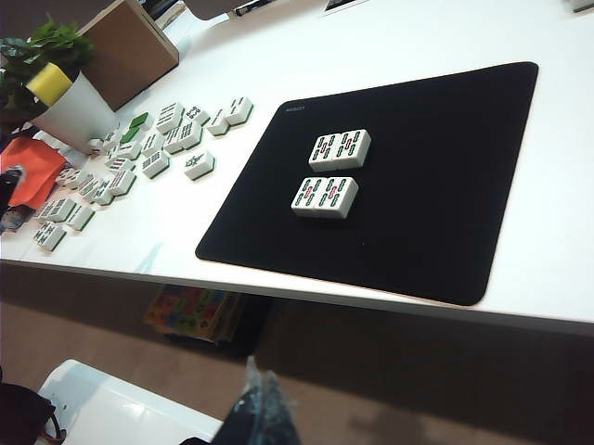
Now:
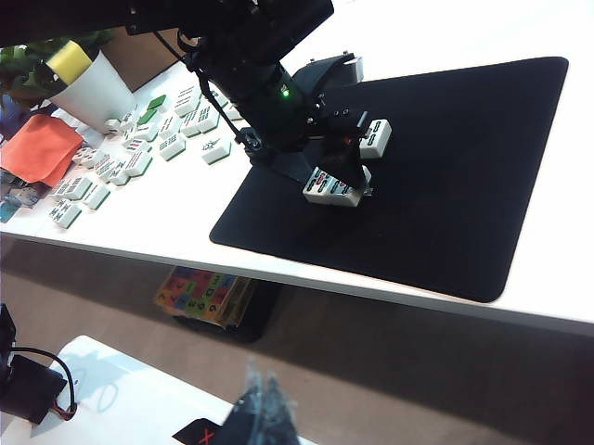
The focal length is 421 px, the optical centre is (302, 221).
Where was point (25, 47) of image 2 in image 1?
[4, 71]
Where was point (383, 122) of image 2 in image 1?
[362, 132]
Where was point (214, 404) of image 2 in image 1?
[206, 423]
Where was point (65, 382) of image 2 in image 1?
[53, 408]
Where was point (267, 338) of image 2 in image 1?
[260, 352]
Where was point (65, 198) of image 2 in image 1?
[49, 221]
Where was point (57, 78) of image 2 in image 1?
[37, 100]
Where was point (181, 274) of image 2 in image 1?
[171, 292]
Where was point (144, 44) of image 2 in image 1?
[124, 63]
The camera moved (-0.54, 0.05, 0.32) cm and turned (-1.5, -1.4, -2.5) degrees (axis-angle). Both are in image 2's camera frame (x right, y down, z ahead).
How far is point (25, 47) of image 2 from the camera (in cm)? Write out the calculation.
Same point in image 1: (4, 71)
Lens distortion: small
Corrected for the turn = (4, 71) rotated by (1.5, 1.4, 2.5) degrees = (23, 48)
Parallax in x = 23 - 25 = -2 px, too small to triangulate
Depth by eye ≈ 85.6 cm
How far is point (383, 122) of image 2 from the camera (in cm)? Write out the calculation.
Same point in image 1: (362, 132)
Lens distortion: small
Corrected for the turn = (362, 132) rotated by (1.5, 1.4, 2.5) degrees = (377, 123)
Parallax in x = 377 - 383 = -6 px, too small to triangulate
Depth by eye ≈ 47.9 cm
